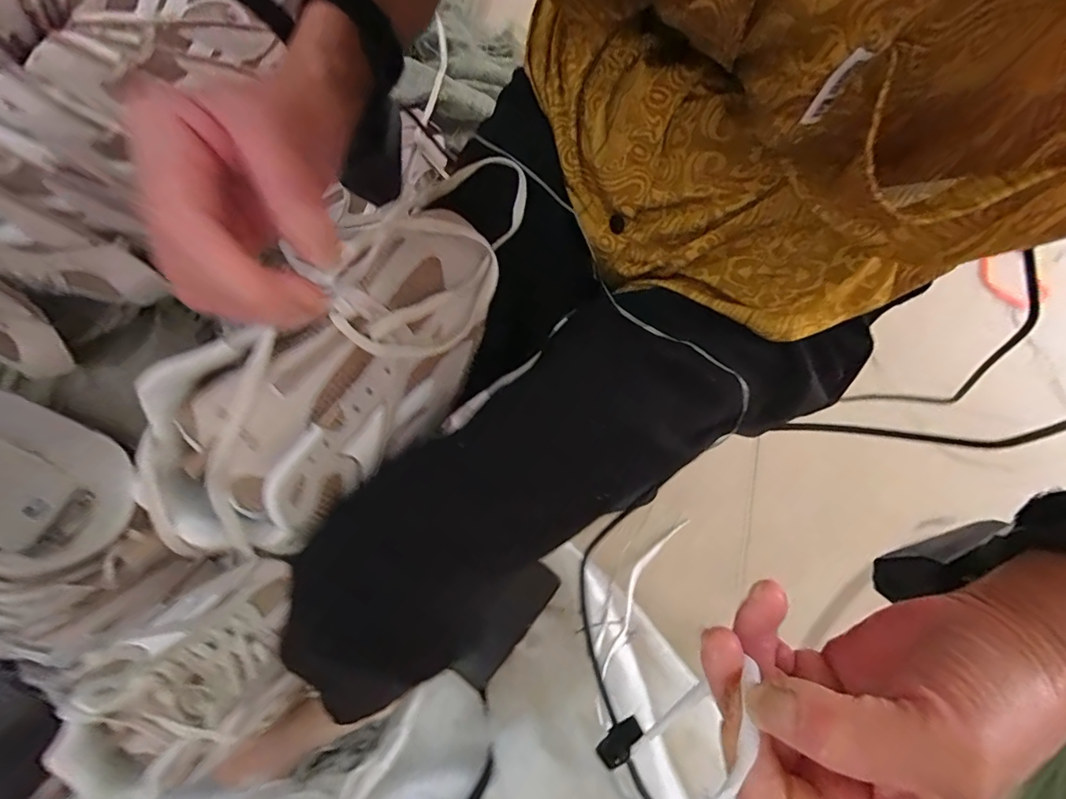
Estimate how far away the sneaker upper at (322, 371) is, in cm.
29.0
